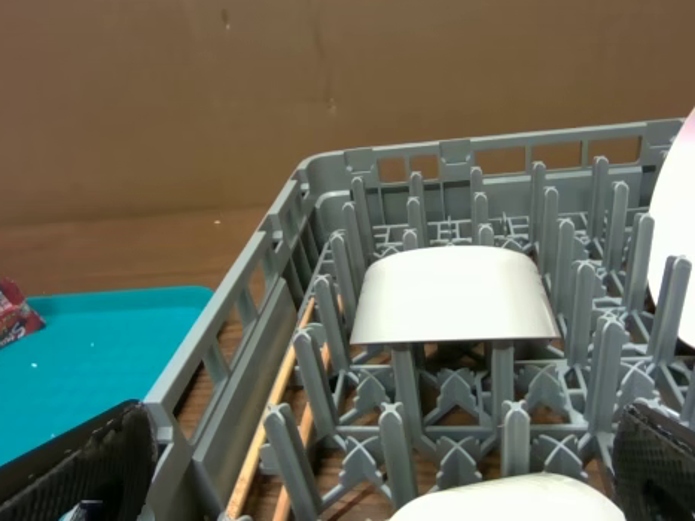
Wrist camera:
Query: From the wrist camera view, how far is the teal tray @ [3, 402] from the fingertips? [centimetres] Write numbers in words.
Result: forty-two centimetres
